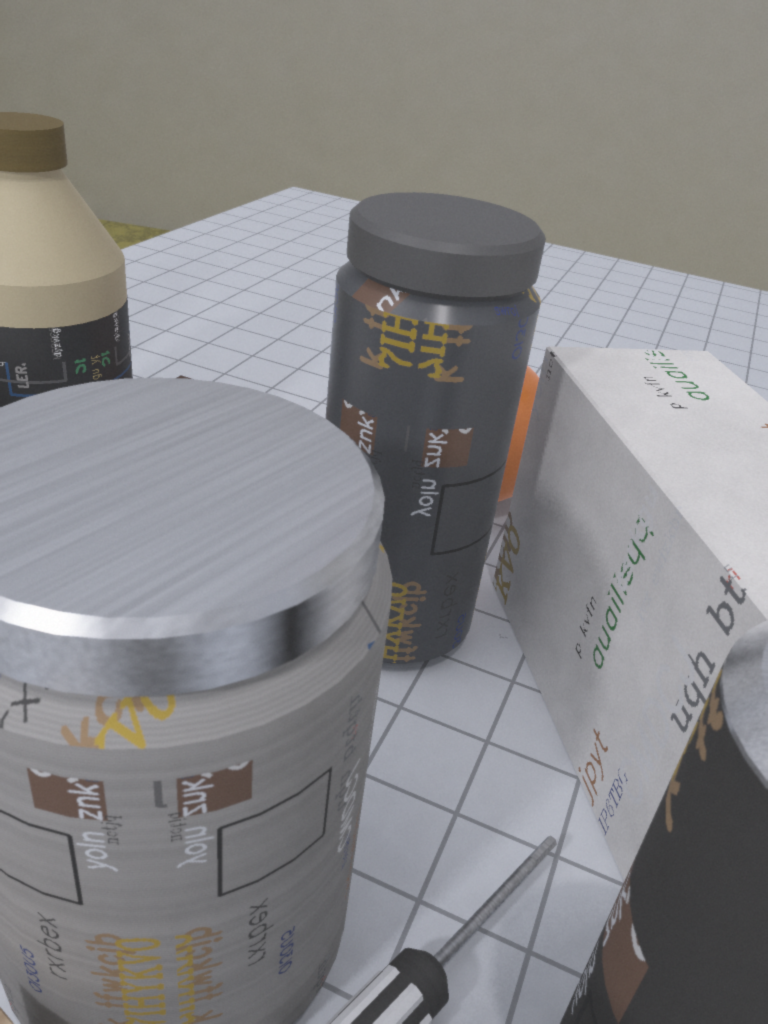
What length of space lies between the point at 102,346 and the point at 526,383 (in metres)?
0.172

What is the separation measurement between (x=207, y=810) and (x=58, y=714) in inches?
1.11

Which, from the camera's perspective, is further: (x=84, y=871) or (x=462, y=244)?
(x=462, y=244)

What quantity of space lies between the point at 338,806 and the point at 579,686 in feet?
0.416

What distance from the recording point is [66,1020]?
167 millimetres

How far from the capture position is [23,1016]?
0.180 m

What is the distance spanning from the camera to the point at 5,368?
298 mm

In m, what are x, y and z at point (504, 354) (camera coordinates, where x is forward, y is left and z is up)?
(0.235, -0.034, 0.044)

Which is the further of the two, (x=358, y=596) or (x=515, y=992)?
(x=515, y=992)

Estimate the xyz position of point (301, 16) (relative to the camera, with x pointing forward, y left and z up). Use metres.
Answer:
(2.815, 0.276, 1.656)

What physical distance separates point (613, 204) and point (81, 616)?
317.1 cm

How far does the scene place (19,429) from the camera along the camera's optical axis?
0.150 m

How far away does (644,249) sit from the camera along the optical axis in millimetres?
3028

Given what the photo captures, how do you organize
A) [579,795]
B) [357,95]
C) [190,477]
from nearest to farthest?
[190,477], [579,795], [357,95]

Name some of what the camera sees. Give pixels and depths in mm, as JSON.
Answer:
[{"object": "jar", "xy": [433, 390], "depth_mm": 234}]

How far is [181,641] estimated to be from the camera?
115 mm

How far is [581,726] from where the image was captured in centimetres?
26.3

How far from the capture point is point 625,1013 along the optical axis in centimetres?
14.2
